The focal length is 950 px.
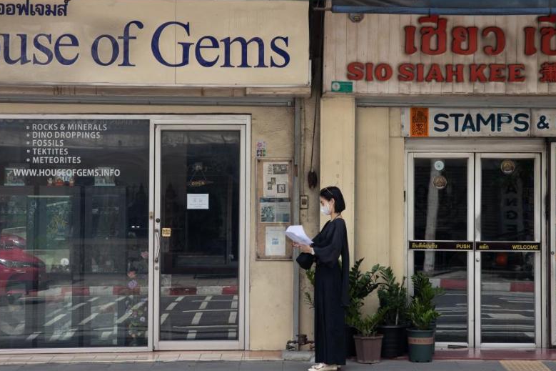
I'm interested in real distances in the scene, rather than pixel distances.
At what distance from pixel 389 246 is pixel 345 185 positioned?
0.92 meters

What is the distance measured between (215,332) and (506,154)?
397cm

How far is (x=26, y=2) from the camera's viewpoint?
33.8 ft

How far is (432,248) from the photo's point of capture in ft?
36.4

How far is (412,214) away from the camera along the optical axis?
1109 cm

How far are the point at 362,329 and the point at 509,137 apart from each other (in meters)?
2.83

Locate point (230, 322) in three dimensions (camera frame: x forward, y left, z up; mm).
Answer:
(11011, 545, -1580)

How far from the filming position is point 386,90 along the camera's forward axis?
34.4ft

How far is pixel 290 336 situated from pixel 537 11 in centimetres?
449

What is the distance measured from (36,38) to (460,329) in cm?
585

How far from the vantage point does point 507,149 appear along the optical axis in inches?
434

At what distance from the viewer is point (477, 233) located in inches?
435

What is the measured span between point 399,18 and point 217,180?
277 centimetres

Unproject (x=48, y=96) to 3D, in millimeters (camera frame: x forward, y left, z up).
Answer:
(10745, 2574, 995)

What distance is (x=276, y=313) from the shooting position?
10.9 meters

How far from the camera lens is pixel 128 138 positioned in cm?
1091

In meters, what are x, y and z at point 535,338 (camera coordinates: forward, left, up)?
(11.10, -3.04, -1.80)

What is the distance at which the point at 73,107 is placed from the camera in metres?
10.8
